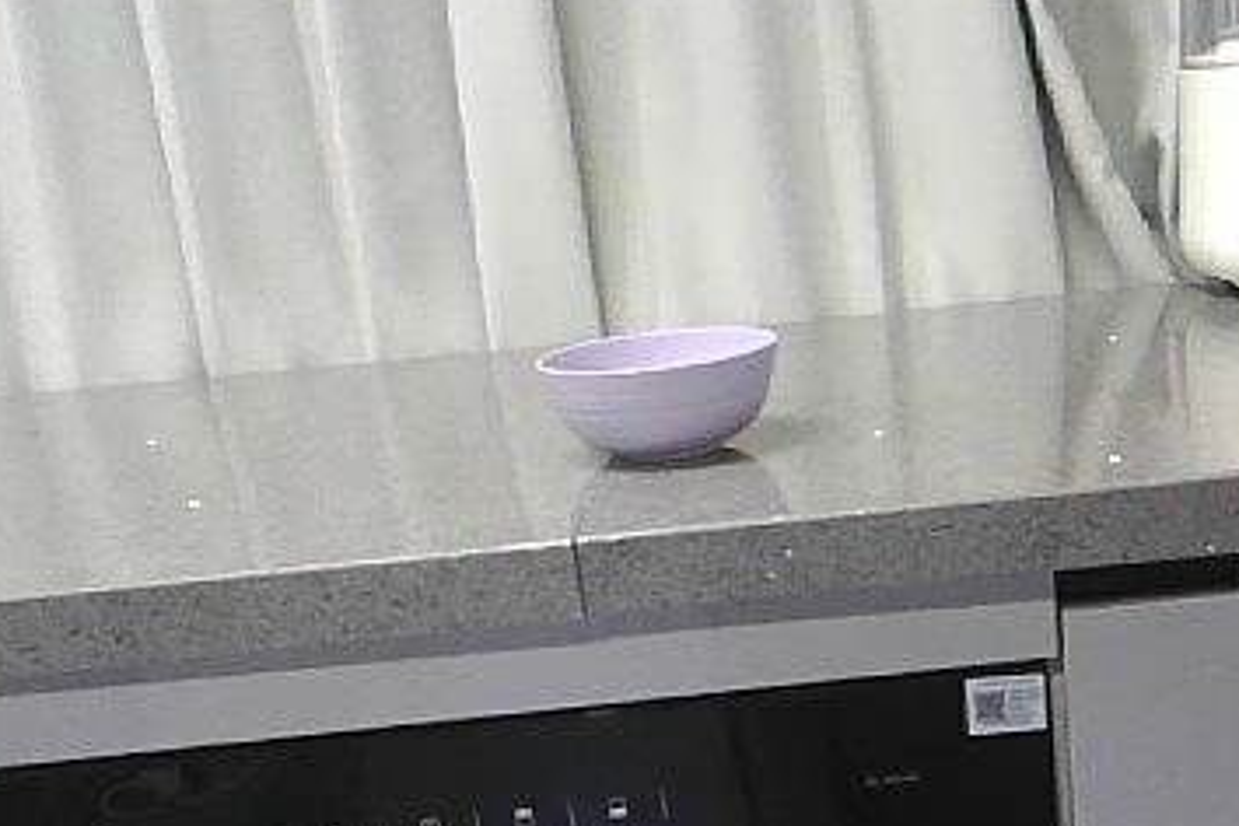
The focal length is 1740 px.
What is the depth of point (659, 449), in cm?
94.0
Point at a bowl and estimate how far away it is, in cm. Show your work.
Pixel: (673, 393)
Endpoints: (559, 407), (767, 383)
Size in pixels = sqrt((767 - 559)^2 + (407 - 383)^2) = 209 px
True size ≈ 11.2 cm
Depth = focal length * true size / size in pixels = 1740 * 11.2 / 209 = 93.2 cm
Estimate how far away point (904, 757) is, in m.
0.874
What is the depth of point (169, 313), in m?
1.427
